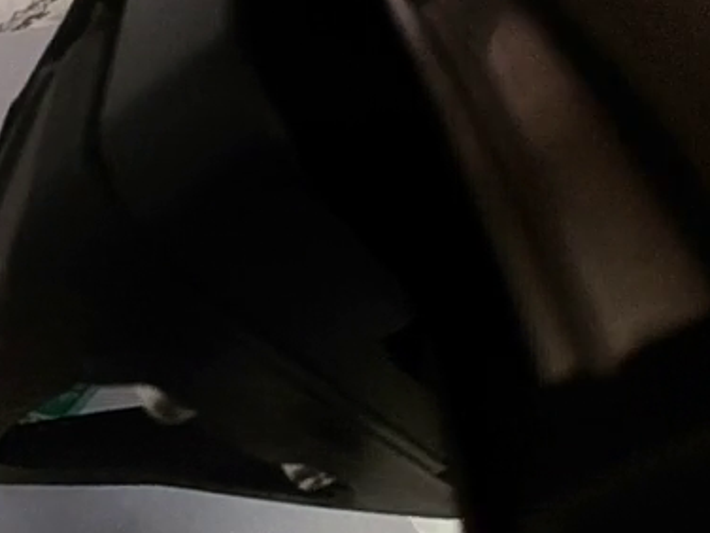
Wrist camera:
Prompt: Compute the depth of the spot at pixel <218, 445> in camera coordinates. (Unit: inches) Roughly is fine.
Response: 3

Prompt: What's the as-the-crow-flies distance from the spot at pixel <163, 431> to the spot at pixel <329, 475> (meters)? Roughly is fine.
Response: 0.03

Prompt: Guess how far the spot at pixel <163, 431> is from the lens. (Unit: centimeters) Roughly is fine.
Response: 8

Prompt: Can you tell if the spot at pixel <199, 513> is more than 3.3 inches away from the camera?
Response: Yep

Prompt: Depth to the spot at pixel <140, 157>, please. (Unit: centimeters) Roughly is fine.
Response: 3

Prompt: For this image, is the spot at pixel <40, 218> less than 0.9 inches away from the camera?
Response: Nope

